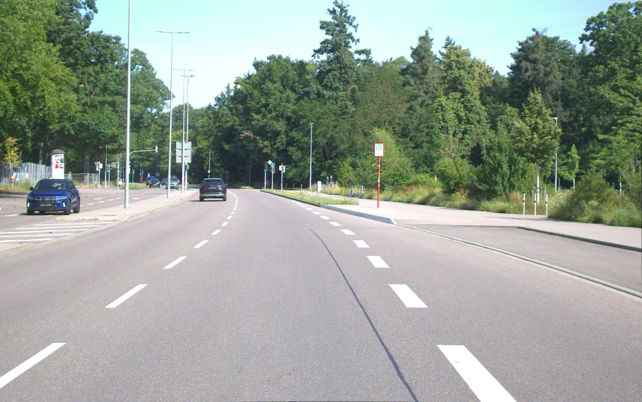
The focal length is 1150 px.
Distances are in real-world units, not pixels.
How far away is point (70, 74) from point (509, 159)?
102ft

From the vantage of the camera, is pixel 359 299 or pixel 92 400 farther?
pixel 359 299

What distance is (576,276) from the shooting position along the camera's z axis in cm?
1793

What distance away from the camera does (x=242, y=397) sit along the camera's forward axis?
790 centimetres

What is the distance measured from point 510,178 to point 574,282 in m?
44.3

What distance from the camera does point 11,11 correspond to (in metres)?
56.2

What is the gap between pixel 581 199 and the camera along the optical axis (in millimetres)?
43123

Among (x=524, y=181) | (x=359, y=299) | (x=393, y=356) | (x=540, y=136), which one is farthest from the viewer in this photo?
(x=524, y=181)

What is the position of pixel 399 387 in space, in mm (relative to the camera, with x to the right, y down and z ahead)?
(582, 1365, 8299)

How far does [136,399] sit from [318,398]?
1.24 meters

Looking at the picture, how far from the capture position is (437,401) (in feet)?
25.4

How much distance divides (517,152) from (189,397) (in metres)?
54.6

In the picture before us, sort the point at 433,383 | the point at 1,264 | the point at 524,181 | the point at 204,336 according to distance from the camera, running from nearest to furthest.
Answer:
1. the point at 433,383
2. the point at 204,336
3. the point at 1,264
4. the point at 524,181

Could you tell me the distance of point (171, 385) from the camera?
8331 millimetres

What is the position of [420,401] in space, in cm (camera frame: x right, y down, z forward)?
(69, 137, 777)

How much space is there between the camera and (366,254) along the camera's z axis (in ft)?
71.5

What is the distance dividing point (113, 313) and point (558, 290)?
6.27 metres

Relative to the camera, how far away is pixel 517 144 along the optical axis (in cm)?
6101

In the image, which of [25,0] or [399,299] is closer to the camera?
[399,299]

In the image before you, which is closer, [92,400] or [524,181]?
[92,400]

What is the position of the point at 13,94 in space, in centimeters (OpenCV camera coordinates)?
(-1856, -616, 6975)

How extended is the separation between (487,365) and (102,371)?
10.0 feet

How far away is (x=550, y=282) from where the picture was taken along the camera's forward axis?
16821 millimetres
